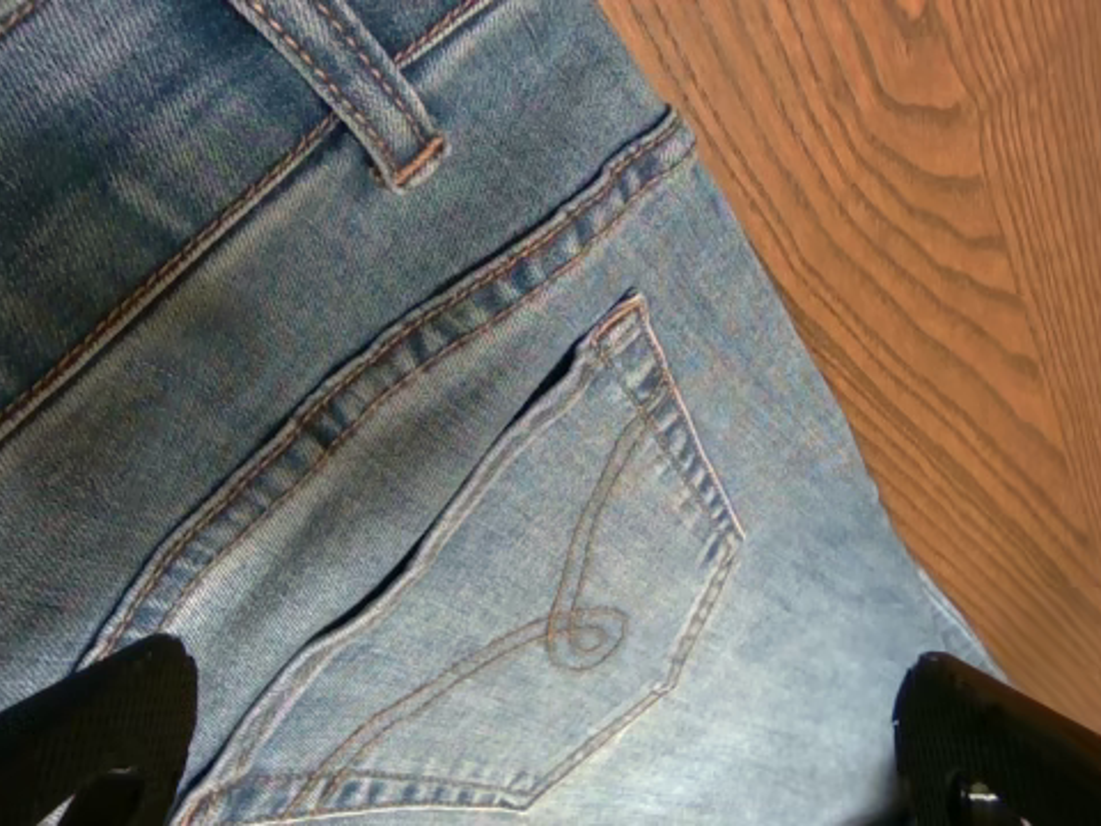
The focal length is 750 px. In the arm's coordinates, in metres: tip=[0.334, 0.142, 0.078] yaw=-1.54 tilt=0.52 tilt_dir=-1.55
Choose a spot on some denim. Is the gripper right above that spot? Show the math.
Denim: at (326, 391)
Where the gripper would land: (350, 417)
Error right in the image ≈ -0.004 m
Error up in the image ≈ 0.007 m
Image right, in the arm's axes = (cos(yaw), sin(yaw)) = (cos(-1.54), sin(-1.54)) = (0.031, -1.000)
Image up, in the arm's axes = (-sin(yaw), cos(yaw)) = (1.000, 0.031)
Move = error right · image right + error up · image up = -0.004 · (0.031, -1.000) + 0.007 · (1.000, 0.031) = (0.007, 0.004) m
Target = tip + move = (0.334, 0.142) + (0.007, 0.004) = (0.341, 0.146) m
Distance to move = √(0.007² + 0.004²) = 0.008 m
Lined up (within 0.02 m)? 0.008 < 0.02, so yes
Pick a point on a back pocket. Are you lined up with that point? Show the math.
Back pocket: at (519, 645)
Where the gripper would land: (350, 417)
Error right in the image ≈ 0.040 m
Error up in the image ≈ -0.084 m
Image right, in the arm's axes = (cos(yaw), sin(yaw)) = (cos(-1.54), sin(-1.54)) = (0.031, -1.000)
Image up, in the arm's axes = (-sin(yaw), cos(yaw)) = (1.000, 0.031)
Move = error right · image right + error up · image up = 0.040 · (0.031, -1.000) + (-0.084) · (1.000, 0.031) = (-0.083, -0.043) m
Target = tip + move = (0.334, 0.142) + (-0.083, -0.043) = (0.251, 0.099) m
Distance to move = √((-0.083)² + (-0.043)²) = 0.093 m
Lined up (within 0.02 m)? 0.093 ≥ 0.02, so no
